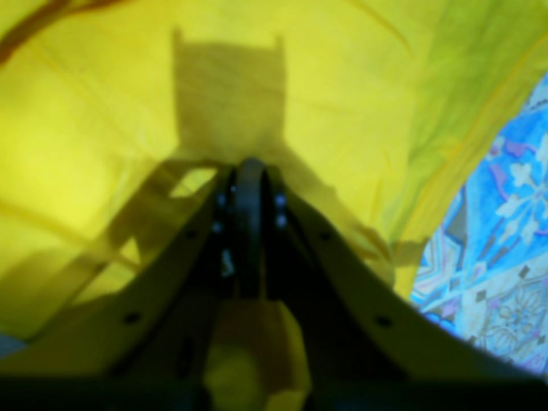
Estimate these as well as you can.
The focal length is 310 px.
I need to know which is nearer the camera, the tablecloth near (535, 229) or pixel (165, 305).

Pixel (165, 305).

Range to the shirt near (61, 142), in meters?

0.090 meters.

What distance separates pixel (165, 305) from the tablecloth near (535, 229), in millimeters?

Looks like 197 millimeters.

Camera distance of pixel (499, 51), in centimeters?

About 12.8 centimeters.

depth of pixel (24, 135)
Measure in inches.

Its depth is about 3.4 inches.

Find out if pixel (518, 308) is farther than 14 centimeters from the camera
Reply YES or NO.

YES

